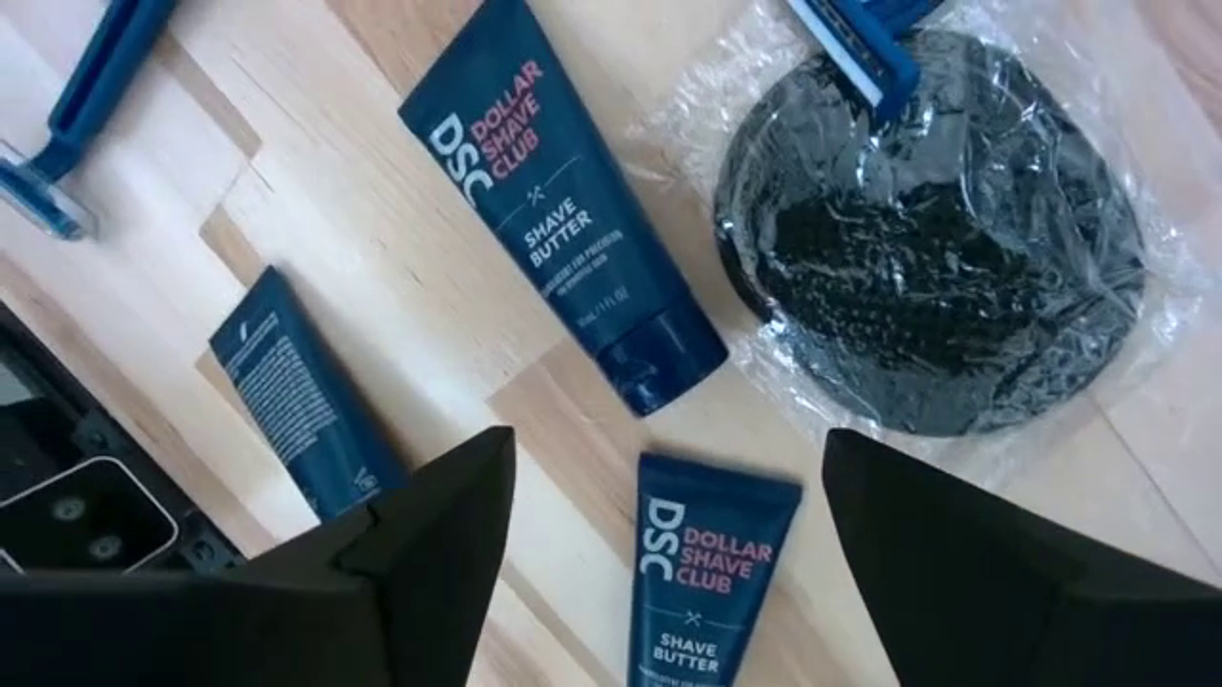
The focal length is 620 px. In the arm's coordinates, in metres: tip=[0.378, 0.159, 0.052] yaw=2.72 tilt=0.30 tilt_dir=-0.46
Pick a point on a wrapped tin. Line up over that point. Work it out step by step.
Wrapped tin: at (936, 250)
Spot straight below the gripper: (700, 383)
Offset right in the image ≈ 0.044 m
Offset up in the image ≈ 0.031 m
Image right, in the arm's axes = (cos(yaw), sin(yaw)) = (cos(2.72), sin(2.72)) = (-0.912, 0.409)
Image up, in the arm's axes = (-sin(yaw), cos(yaw)) = (-0.409, -0.912)
Move = offset right × image right + offset up × image up = 0.044 × (-0.912, 0.409) + 0.031 × (-0.409, -0.912) = (-0.053, -0.010) m
New position = tip + move = (0.378, 0.159) + (-0.053, -0.010) = (0.325, 0.149) m
Distance to move = √((-0.053)² + (-0.010)²) = 0.054 m
Lined up before moving (within 0.02 m)? 0.054 ≥ 0.02, so no
